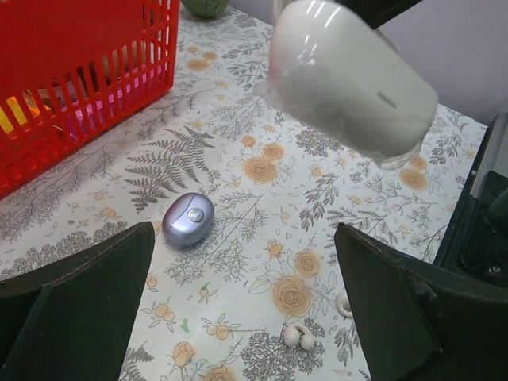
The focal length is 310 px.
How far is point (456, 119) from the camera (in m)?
0.550
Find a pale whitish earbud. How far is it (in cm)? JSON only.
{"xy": [297, 333], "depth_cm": 28.2}
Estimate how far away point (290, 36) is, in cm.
7.9
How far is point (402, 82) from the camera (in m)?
0.089
